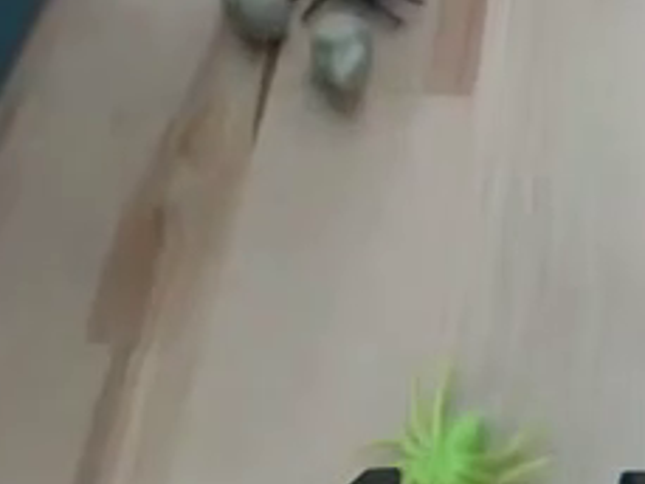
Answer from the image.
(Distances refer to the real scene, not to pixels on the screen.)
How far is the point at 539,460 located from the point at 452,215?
The distance is about 52 mm.
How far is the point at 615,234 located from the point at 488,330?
The distance is about 31 mm.
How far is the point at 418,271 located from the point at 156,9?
The distance is about 92 mm.
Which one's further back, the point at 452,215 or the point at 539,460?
Probably the point at 452,215.
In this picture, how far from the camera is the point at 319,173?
The camera is 187 mm from the point at 319,173.
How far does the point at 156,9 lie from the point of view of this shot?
Close to 218 mm.
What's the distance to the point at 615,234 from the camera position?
The depth is 168 mm.
